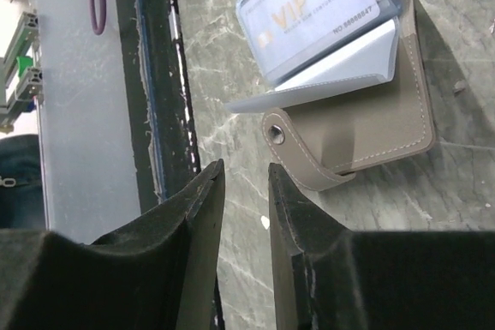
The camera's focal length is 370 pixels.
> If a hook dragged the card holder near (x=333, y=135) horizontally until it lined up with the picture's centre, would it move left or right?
left
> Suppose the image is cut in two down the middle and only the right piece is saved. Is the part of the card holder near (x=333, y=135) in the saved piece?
yes
